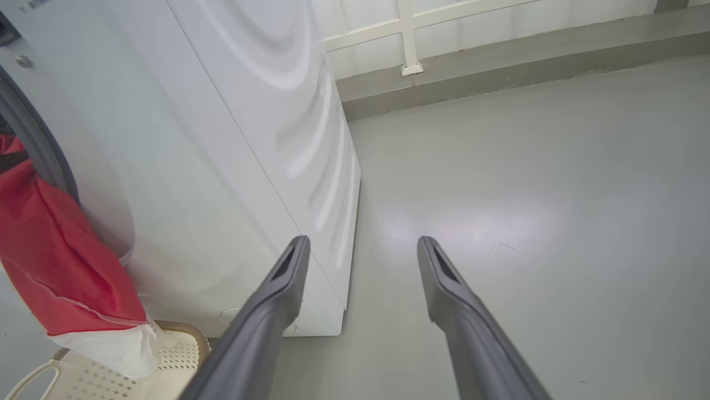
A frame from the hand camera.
Please tell me the depth of the machine at (x=222, y=139) as seen from the camera. In millimetres, please. 209
Can you tell if the surface at (x=55, y=256) is closer to the camera than the surface at (x=318, y=87)? Yes.
Need depth of the surface at (x=397, y=320) from the camera. In millimetres, please. 440
